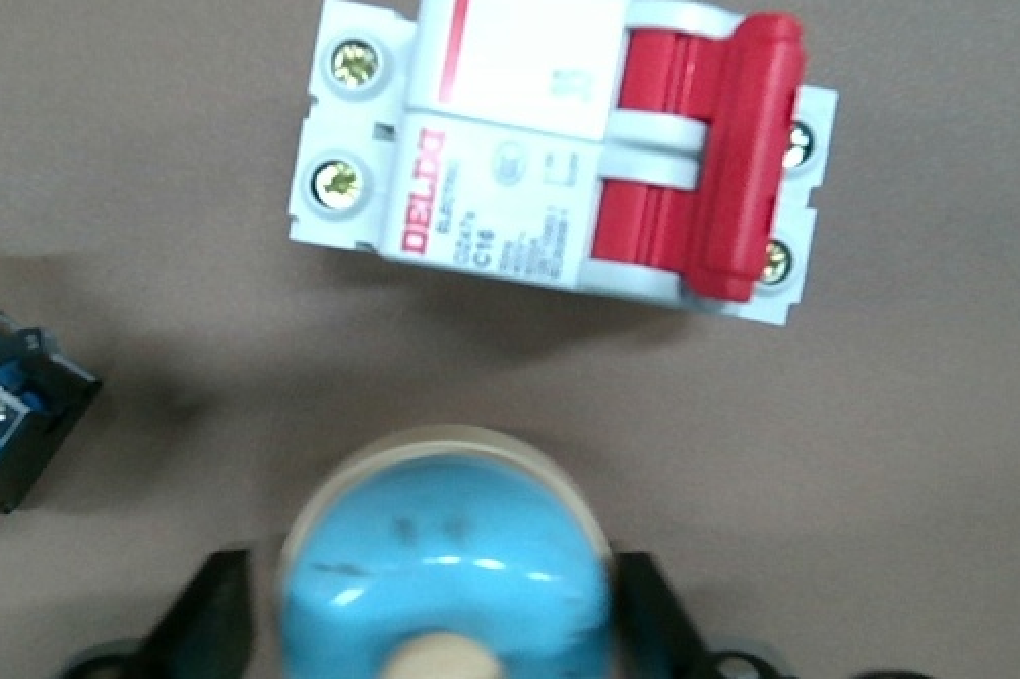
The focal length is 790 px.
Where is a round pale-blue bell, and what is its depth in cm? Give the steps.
Position in the image: (441, 600)
Endpoints: (279, 601), (610, 601)
Size in the image = 610 - 279 = 331 px
Physical size ≈ 5.5 cm
Depth = focal length · physical size / size in the image = 790 · 5.5 / 331 = 13.1 cm
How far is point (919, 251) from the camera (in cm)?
15.7
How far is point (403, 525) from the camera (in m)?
0.126
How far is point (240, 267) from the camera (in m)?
0.154
